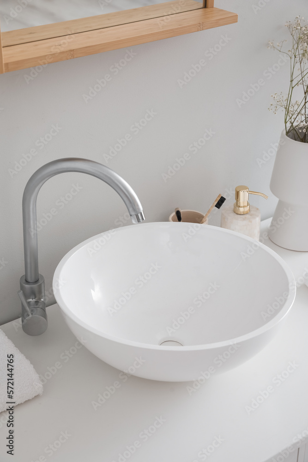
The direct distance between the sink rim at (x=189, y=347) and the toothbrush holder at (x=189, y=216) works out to 0.45m.
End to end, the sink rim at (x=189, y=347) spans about 0.40m.
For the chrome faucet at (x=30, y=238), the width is 0.20m.
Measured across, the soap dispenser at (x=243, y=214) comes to 0.08m.
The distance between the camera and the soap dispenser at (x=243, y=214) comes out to 1.48m.
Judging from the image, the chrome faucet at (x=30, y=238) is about 0.32m long.
